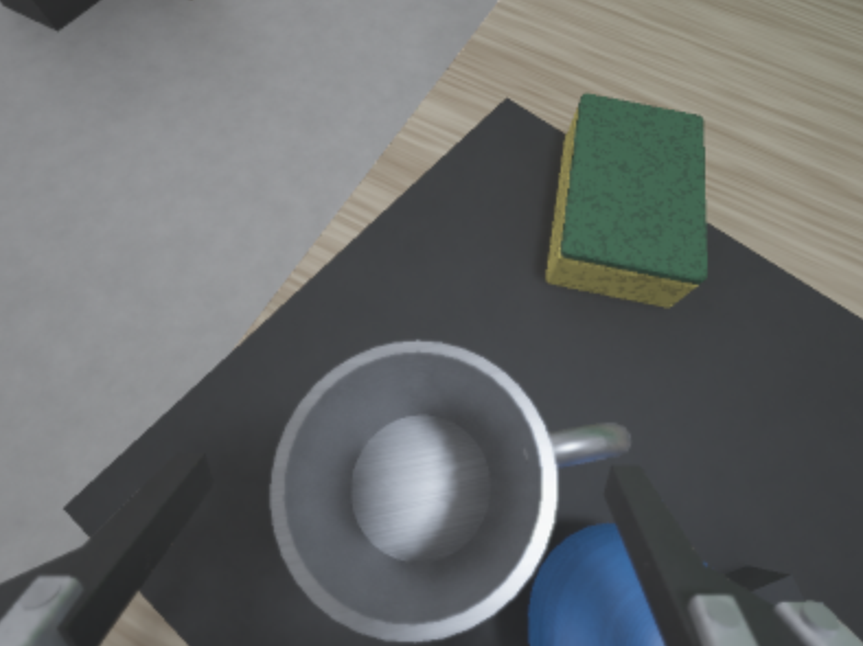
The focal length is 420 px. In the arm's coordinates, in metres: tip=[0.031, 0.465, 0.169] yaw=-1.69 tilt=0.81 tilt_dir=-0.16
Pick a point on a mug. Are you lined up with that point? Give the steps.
Mug: at (419, 489)
Spot straight below the gripper: (416, 485)
Gap right in the picture ≈ 0.001 m
Gap up in the picture ≈ -0.002 m
Picture right, in the arm's axes = (cos(yaw), sin(yaw)) = (cos(-1.69), sin(-1.69)) = (-0.119, -0.993)
Picture up, in the arm's axes = (-sin(yaw), cos(yaw)) = (0.993, -0.119)
Move = gap right × picture right + gap up × picture up = 0.001 × (-0.119, -0.993) + (-0.002) × (0.993, -0.119) = (-0.002, -0.001) m
New position = tip + move = (0.031, 0.465) + (-0.002, -0.001) = (0.029, 0.464) m
Distance to move = √((-0.002)² + (-0.001)²) = 0.002 m
Lined up (within 0.02 m)? 0.002 < 0.02, so yes
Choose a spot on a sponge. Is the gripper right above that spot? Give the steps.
Sponge: at (631, 202)
Spot straight below the gripper: (416, 485)
Gap right in the picture ≈ 0.098 m
Gap up in the picture ≈ 0.133 m
Picture right, in the arm's axes = (cos(yaw), sin(yaw)) = (cos(-1.69), sin(-1.69)) = (-0.119, -0.993)
Picture up, in the arm's axes = (-sin(yaw), cos(yaw)) = (0.993, -0.119)
Move = gap right × picture right + gap up × picture up = 0.098 × (-0.119, -0.993) + 0.133 × (0.993, -0.119) = (0.120, -0.113) m
New position = tip + move = (0.031, 0.465) + (0.120, -0.113) = (0.151, 0.352) m
Distance to move = √(0.120² + (-0.113)²) = 0.165 m
Lined up (within 0.02 m)? 0.165 ≥ 0.02, so no
